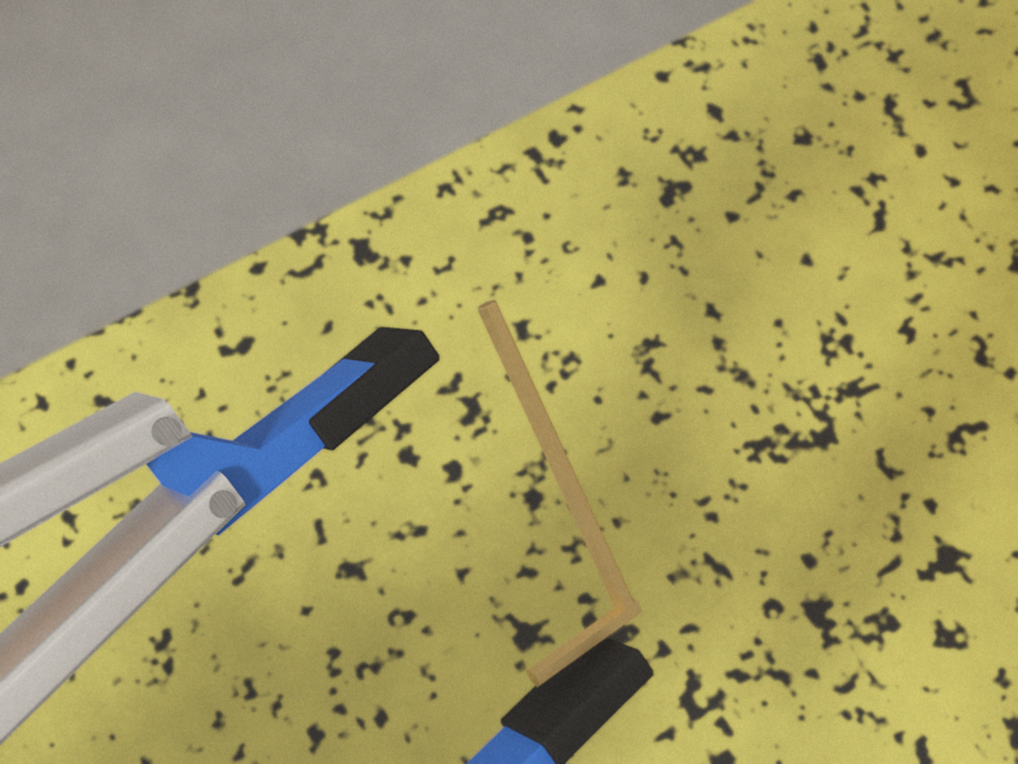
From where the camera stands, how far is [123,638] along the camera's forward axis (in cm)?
55.1

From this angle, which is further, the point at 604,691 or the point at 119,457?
the point at 604,691

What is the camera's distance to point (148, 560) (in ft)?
0.863

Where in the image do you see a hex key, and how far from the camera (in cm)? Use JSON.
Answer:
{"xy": [573, 499], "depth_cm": 31.0}

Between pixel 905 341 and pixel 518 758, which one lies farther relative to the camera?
pixel 905 341

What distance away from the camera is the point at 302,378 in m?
0.594

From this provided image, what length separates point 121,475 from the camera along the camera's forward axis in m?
0.262

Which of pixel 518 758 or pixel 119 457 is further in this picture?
pixel 518 758

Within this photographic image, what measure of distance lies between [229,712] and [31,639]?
0.289 metres

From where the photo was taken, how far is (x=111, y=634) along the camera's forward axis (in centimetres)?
26.1

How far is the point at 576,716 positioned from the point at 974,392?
332 millimetres

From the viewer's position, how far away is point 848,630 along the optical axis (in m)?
0.554

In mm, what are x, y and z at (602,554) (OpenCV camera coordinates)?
(18, 32, 313)

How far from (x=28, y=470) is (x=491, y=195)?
1.272ft

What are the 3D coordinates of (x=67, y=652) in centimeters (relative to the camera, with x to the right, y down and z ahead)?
(-6.8, 4.2, 25.8)

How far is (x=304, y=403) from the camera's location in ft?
0.930

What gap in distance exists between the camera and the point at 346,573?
56.2cm

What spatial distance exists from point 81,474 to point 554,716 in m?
0.100
